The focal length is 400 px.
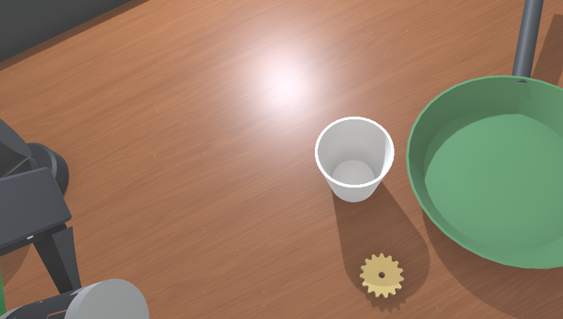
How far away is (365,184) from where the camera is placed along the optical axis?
42.2cm

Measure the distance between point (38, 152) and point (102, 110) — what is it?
4.42 inches

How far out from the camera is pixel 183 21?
0.69 metres

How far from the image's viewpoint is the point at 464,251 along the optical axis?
0.47 m

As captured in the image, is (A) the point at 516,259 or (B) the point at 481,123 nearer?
(A) the point at 516,259

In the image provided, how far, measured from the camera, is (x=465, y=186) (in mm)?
493

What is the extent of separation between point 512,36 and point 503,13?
45 millimetres

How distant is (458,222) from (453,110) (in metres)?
0.15

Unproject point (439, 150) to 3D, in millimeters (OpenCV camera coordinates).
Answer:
(207, -11, 517)

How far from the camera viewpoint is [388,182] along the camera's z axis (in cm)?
51.5

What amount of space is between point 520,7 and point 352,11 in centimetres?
24.7

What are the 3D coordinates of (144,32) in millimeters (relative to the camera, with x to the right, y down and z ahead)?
(-238, -222, 691)

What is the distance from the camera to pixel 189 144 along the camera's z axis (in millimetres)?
585

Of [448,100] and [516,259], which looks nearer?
[516,259]

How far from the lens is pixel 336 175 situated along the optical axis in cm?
52.6

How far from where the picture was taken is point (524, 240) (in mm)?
458

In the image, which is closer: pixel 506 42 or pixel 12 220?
pixel 12 220
